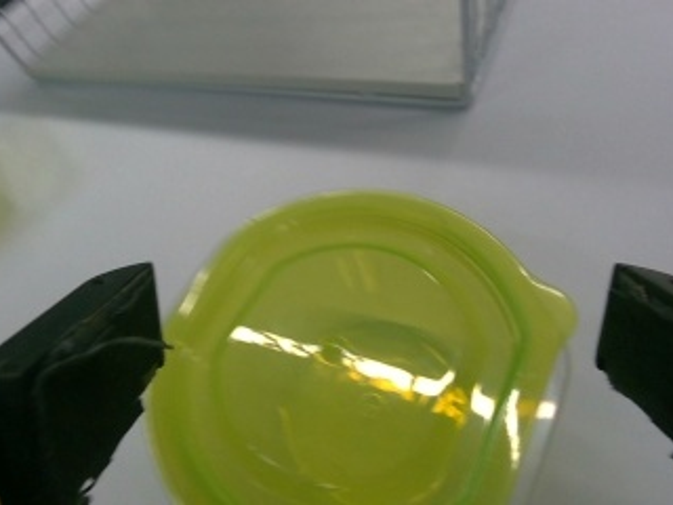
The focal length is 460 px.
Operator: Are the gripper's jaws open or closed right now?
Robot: Open
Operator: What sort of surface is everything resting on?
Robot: A plain, pale surface
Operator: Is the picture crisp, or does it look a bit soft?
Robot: It looks a bit soft and blurry.
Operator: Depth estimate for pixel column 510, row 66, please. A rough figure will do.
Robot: 26 cm.
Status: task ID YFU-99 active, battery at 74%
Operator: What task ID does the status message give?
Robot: The task ID is YFU-99.
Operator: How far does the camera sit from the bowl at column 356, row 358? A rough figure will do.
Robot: 16 cm.
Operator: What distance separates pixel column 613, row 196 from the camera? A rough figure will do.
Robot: 20 cm.
